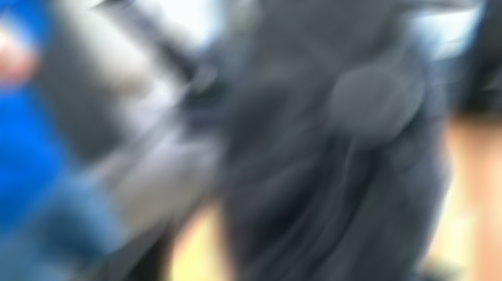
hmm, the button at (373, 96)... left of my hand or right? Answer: Right, I think.
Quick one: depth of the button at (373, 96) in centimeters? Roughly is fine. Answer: That's 6cm.
